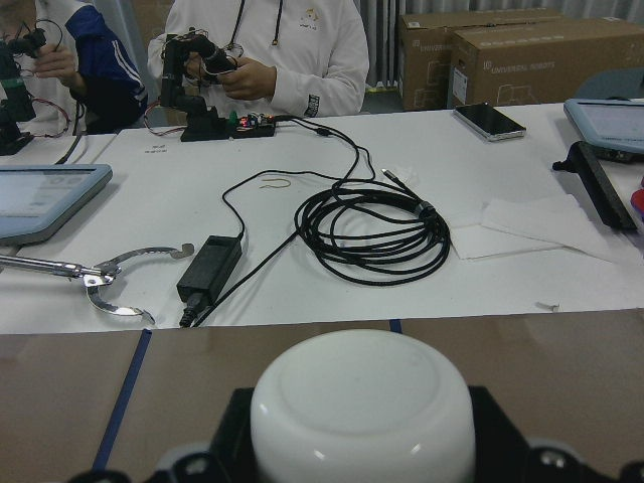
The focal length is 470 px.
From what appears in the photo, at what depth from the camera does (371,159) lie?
87.4cm

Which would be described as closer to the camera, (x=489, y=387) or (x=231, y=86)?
(x=489, y=387)

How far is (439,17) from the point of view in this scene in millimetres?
2816

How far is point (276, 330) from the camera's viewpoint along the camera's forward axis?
44.7 cm

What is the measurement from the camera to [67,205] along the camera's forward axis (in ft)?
2.445

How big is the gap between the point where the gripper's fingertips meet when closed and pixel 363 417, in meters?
0.051

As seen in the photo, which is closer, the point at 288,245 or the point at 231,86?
the point at 288,245

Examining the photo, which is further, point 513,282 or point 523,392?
point 513,282

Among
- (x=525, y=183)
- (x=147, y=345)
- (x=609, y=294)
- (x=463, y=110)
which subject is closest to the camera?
(x=147, y=345)

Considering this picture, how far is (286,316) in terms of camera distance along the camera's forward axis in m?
0.569

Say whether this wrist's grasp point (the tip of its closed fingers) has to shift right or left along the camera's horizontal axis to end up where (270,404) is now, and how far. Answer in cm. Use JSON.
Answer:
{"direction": "left", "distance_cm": 2.6}

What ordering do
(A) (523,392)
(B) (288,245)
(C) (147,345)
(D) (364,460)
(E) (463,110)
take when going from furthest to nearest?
(E) (463,110) > (B) (288,245) > (C) (147,345) > (A) (523,392) > (D) (364,460)

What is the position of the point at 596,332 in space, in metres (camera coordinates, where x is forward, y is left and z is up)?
(0.421, -0.246, -0.082)

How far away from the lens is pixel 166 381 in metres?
0.409

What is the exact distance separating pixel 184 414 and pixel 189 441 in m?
0.026

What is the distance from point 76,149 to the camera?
100.0 cm

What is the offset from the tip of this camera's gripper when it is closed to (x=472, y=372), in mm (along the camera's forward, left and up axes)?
(236, -114, -53)

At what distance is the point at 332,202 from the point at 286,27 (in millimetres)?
703

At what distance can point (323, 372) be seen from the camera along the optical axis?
128mm

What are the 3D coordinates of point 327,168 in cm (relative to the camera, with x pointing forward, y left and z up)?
(86.0, -0.6, 13.4)

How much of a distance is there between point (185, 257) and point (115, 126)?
860mm

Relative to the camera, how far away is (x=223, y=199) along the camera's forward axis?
0.796m

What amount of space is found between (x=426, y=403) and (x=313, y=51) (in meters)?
1.258

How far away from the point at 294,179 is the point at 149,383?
1.636 ft

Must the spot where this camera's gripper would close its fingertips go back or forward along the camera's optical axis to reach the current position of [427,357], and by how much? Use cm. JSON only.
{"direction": "back", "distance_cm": 2.7}

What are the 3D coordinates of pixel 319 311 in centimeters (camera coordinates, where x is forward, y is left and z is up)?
(57.1, 0.6, -8.5)

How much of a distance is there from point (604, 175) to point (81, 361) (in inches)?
29.06
